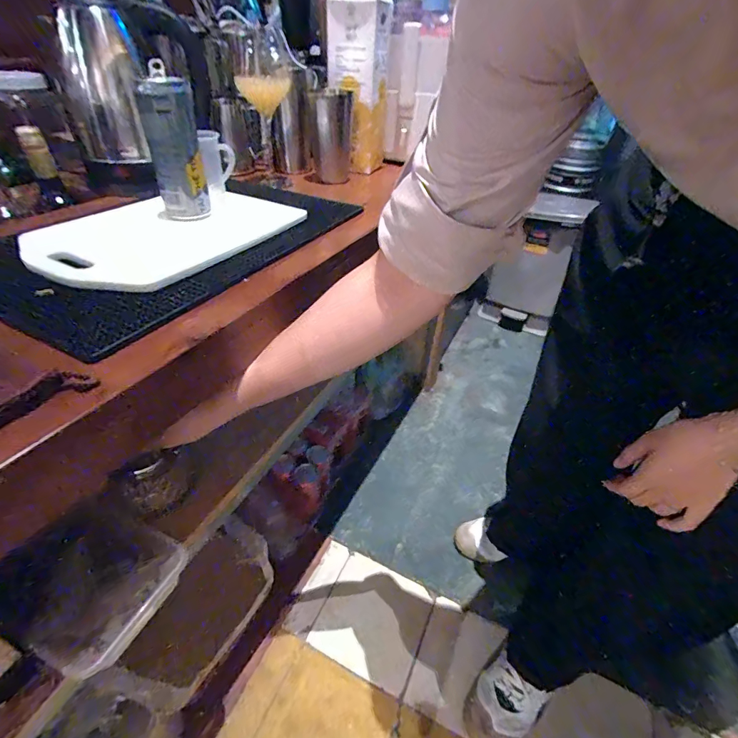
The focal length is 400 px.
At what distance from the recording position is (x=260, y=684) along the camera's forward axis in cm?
69.8

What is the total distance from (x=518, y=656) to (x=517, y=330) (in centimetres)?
109.0

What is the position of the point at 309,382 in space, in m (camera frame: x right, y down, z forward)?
(-0.063, 0.015, 0.420)

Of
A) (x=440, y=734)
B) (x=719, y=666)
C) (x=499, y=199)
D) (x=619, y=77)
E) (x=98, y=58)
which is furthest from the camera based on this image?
(x=719, y=666)

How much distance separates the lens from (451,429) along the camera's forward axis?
3.870ft

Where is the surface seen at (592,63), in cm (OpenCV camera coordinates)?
(11.5, -15.7, 20.3)

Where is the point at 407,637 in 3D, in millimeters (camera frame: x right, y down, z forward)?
(75, 517, 764)

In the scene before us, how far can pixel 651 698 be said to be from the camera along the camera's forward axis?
27.43 inches

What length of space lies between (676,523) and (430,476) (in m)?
0.654

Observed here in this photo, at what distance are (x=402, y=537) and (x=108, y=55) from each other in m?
1.032

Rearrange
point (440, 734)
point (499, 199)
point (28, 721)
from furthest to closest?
point (440, 734) > point (28, 721) > point (499, 199)

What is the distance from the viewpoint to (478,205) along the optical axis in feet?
0.919

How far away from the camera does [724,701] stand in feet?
2.277

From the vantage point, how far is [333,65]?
672 millimetres

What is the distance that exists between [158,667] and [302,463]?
43.0cm

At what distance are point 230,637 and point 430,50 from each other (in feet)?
3.458

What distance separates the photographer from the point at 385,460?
1.077 m

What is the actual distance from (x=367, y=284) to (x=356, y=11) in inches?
22.06

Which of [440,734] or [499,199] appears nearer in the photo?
[499,199]

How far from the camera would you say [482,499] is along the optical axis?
39.36 inches

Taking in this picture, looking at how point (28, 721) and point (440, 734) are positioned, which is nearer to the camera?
point (28, 721)

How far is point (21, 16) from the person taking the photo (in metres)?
0.511
